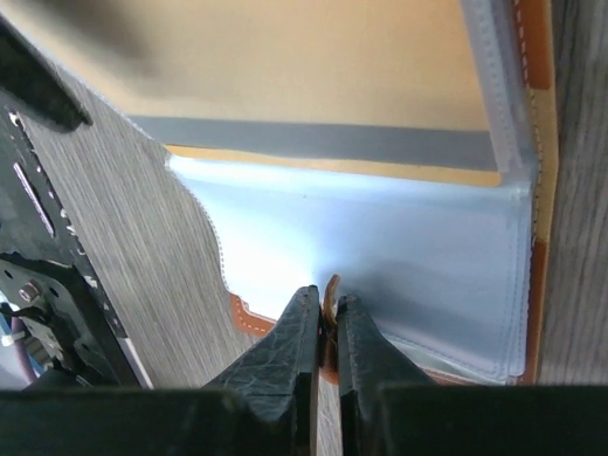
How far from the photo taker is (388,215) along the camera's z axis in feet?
0.388

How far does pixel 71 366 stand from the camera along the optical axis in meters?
0.296

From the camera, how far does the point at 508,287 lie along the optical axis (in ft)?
0.368

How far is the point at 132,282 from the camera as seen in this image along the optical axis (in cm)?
23.1

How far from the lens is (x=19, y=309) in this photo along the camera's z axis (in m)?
0.302

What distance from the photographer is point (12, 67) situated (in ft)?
0.251

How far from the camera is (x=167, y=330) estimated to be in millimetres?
240

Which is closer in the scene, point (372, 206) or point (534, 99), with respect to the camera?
point (534, 99)

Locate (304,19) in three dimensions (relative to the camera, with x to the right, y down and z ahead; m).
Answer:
(0.000, -0.038, 0.093)

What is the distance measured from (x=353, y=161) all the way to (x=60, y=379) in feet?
0.828

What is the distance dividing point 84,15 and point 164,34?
0.93 inches

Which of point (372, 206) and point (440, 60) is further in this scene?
point (372, 206)

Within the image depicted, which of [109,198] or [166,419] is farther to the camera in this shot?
[109,198]

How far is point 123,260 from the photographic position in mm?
225

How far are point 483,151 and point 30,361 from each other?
0.389 meters

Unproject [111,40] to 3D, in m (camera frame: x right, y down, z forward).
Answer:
(-0.045, -0.044, 0.123)

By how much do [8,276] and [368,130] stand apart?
248mm

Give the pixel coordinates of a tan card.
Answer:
(261, 36)
